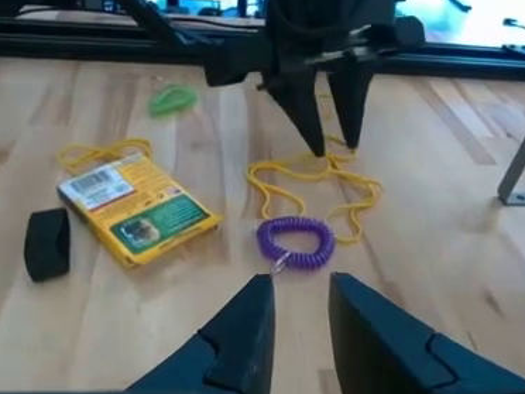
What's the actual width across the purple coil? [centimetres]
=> 5.4
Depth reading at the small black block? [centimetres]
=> 29.3
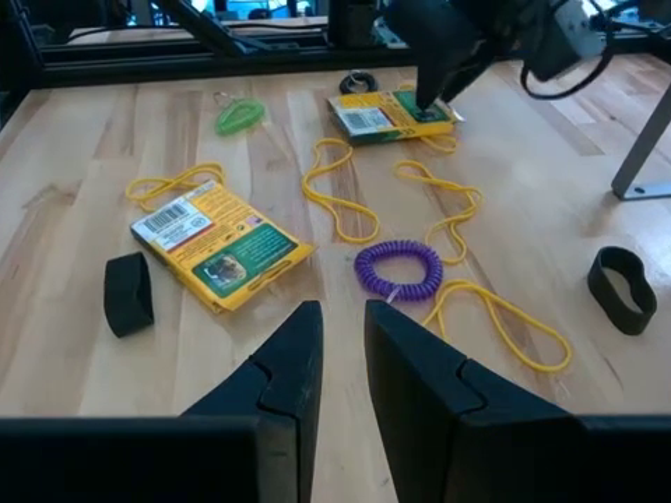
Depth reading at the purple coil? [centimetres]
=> 27.2
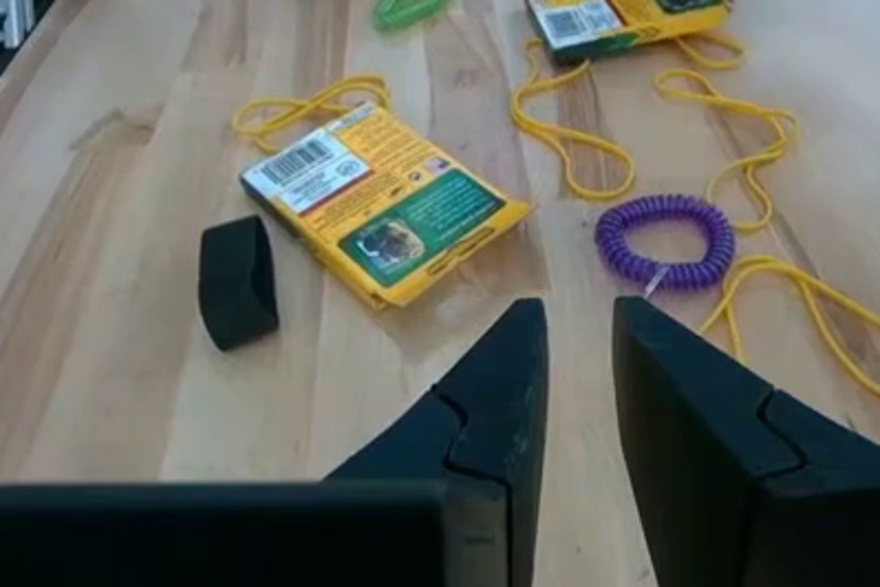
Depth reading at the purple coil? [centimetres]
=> 27.2
